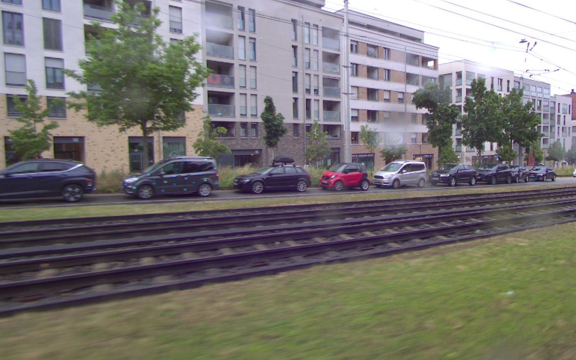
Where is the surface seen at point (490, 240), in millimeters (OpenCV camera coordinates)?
(3604, 1032, 6527)

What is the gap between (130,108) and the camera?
69.7 ft

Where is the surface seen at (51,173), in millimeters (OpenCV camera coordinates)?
(-8846, -258, 15310)

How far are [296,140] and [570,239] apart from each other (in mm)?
39102

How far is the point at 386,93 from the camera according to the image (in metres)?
53.5

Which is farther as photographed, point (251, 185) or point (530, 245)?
point (251, 185)

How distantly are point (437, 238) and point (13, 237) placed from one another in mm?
8611

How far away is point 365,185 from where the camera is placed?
2237 cm

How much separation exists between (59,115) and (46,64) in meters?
3.80

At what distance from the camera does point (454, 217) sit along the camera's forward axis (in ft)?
32.7

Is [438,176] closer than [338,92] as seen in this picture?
Yes

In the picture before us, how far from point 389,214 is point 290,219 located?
2677 millimetres

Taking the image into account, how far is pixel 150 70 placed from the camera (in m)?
16.9

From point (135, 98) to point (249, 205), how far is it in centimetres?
889

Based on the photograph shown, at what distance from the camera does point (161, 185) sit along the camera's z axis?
56.0 ft

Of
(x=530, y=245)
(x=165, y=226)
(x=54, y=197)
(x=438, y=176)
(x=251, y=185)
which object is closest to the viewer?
(x=530, y=245)

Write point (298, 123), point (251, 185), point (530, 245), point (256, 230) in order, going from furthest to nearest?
point (298, 123), point (251, 185), point (256, 230), point (530, 245)

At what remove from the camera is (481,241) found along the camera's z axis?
20.8 ft

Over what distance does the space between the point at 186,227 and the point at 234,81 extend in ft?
109

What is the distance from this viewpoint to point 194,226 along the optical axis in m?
8.74

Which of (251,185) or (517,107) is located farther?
(517,107)

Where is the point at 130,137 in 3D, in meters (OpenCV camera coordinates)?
(-13.73, -3.62, 34.86)

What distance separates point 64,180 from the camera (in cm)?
1541
